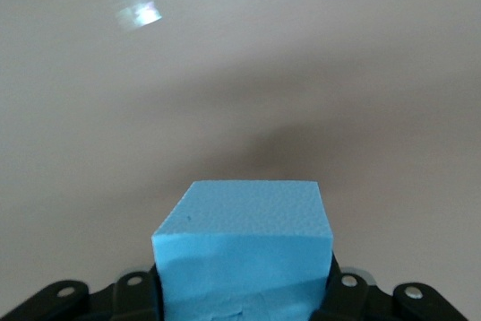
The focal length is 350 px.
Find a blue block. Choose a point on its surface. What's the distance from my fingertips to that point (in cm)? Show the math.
Where the fingertips would meet: pixel (251, 247), depth: about 16.4 cm
Blue block: pixel (244, 247), depth: about 11.6 cm
Ahead = object depth - fingertip depth = 11.6 - 16.4 = -4.8 cm
Right of the fingertips: about 0.1 cm
Down from the fingertips: about -1.8 cm
Distance = sqrt(ahead^2 + right^2 + down^2) = sqrt((-4.8)^2 + 0.1^2 + (-1.8)^2) = 5.1 cm
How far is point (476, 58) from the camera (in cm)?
29.3
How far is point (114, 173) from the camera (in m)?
0.306
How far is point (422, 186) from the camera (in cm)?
32.3
